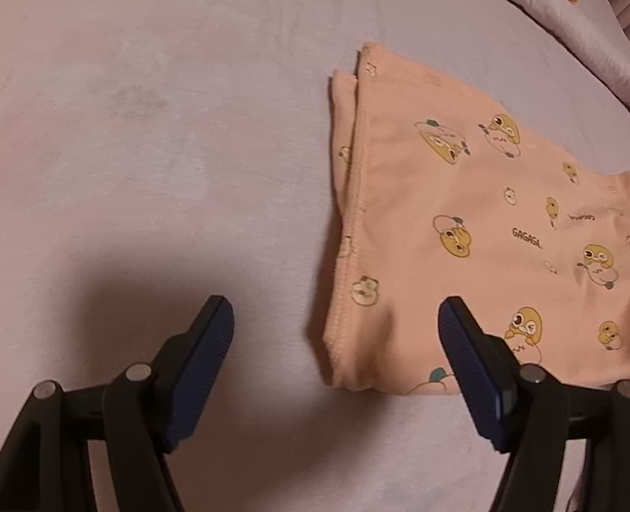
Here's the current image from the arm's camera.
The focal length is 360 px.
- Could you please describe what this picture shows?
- A folded piece of printed fabric lies on a pale, pinkish-grey sheet, with two dark gripper fingers reaching in from the bottom of the view.
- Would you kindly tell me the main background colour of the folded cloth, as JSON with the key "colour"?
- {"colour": "peach"}
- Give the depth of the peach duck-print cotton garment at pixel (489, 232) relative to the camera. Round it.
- About 0.20m
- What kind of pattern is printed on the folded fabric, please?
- Cartoon ducks and small lettering
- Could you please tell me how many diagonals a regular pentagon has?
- A regular pentagon has five diagonals.
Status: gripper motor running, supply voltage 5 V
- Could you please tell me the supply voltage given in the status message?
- 5 V
